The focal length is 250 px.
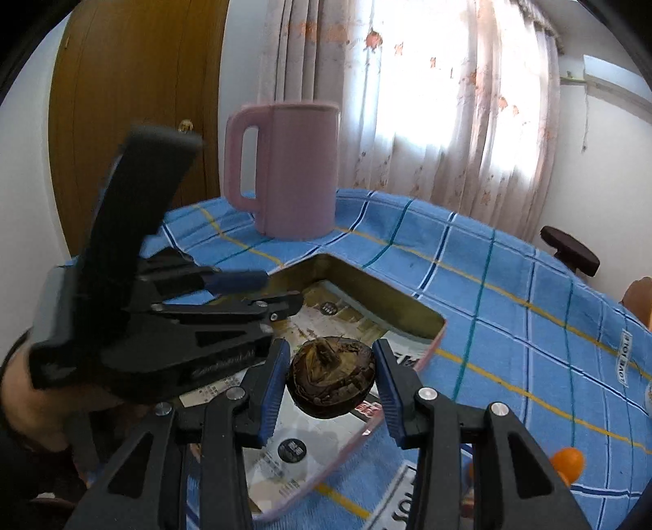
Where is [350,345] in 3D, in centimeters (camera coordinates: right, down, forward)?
(1.0, 2.8, 10.7)

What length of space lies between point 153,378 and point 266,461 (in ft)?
0.344

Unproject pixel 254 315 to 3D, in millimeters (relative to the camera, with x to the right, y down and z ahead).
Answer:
(-39, 18, 127)

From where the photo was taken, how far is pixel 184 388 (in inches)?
3.08

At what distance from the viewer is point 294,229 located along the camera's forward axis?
0.375m

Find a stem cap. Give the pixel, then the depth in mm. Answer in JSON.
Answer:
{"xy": [330, 377], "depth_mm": 96}

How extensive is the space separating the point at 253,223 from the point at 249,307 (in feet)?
1.075

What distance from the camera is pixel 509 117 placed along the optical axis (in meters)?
1.053

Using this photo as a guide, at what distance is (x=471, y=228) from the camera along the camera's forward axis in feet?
1.133

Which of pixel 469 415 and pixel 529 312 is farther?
pixel 529 312

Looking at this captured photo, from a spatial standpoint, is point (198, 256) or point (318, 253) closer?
point (318, 253)

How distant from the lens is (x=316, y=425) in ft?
0.500

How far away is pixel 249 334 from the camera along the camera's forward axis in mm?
108

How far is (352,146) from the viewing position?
0.927 meters

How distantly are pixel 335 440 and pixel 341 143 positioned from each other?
102.0cm

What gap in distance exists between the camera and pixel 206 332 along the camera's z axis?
0.323 feet

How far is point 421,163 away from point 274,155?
1009 mm

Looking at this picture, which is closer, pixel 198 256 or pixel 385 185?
pixel 198 256
